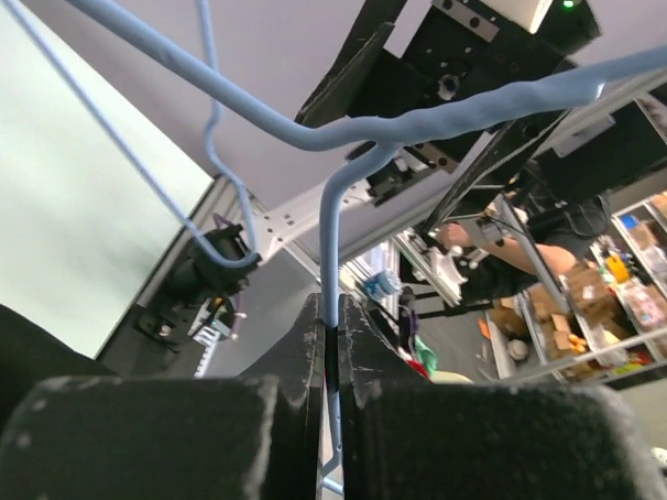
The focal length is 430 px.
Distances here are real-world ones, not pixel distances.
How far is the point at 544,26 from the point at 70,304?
555mm

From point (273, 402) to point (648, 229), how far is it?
4980 millimetres

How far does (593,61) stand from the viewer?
0.66 metres

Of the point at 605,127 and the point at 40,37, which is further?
the point at 605,127

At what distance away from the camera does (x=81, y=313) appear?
1.697 feet

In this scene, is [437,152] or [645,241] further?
[645,241]

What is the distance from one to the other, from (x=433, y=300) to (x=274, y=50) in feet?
5.05

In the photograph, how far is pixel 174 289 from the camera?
2.014ft

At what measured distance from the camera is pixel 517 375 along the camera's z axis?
13.126 ft

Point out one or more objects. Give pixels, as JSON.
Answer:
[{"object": "thin blue wire", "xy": [422, 116]}]

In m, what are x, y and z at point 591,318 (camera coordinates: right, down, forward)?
(2.433, 0.649, 3.995)

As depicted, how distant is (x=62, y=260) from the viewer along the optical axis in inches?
20.80

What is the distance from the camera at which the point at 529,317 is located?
13.784 feet

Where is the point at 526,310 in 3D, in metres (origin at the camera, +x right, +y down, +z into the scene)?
(1.931, 0.600, 4.259)

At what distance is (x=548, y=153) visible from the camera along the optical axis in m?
0.89

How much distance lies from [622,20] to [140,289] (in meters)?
0.80

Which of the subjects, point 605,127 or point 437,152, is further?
point 605,127

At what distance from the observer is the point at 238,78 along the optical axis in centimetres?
75.1
